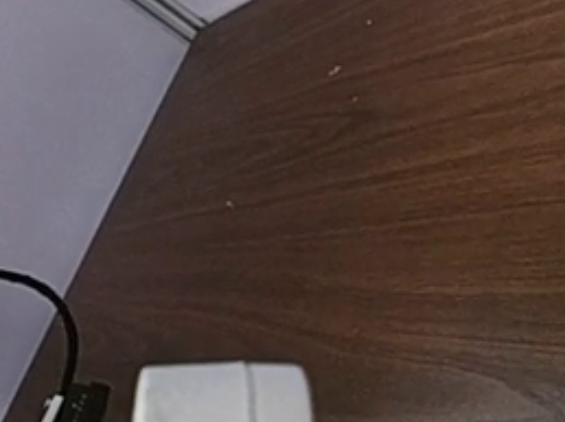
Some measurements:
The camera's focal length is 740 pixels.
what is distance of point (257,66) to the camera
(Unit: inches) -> 28.7 inches.
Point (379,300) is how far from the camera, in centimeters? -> Around 41.6 centimeters.
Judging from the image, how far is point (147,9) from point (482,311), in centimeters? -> I get 74.8 centimeters.
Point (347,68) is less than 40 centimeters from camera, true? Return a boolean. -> False
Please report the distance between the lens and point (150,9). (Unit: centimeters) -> Estimated at 96.8 centimeters.
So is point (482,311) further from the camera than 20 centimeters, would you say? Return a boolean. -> True
